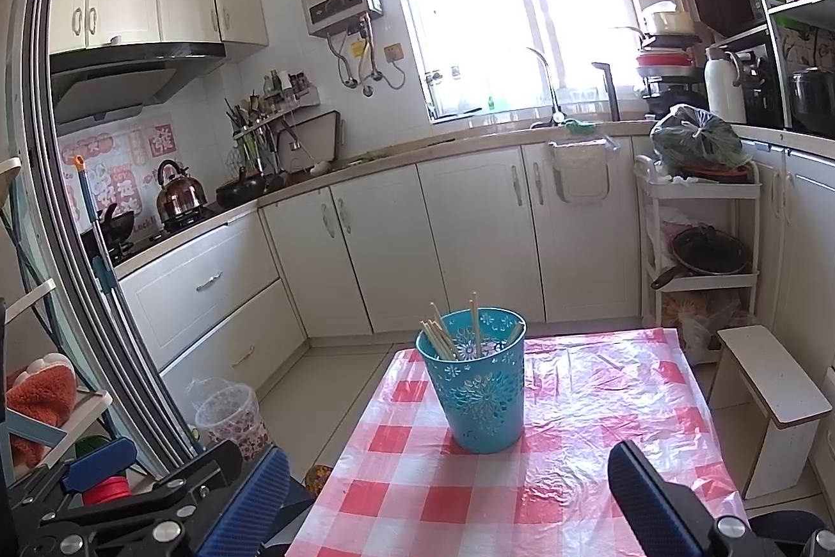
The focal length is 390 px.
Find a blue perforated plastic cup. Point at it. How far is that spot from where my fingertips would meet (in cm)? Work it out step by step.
Where the fingertips would meet: pixel (454, 445), depth ≈ 12.9 cm
Blue perforated plastic cup: pixel (475, 380), depth ≈ 43.8 cm
Forward = object depth - fingertip depth = 43.8 - 12.9 = 30.9 cm
Right of the fingertips ≈ 2.7 cm
Down from the fingertips ≈ 1.2 cm
Distance = sqrt(forward^2 + right^2 + down^2) = sqrt(30.9^2 + 2.7^2 + 1.2^2) = 31.0 cm
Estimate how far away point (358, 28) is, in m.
1.42
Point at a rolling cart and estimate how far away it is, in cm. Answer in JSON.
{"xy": [703, 192], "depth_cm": 84.8}
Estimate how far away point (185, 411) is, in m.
1.08
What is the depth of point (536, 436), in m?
0.52
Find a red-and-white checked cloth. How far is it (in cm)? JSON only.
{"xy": [514, 486], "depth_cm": 44.8}
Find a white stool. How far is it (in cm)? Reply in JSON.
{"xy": [770, 396], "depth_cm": 62.6}
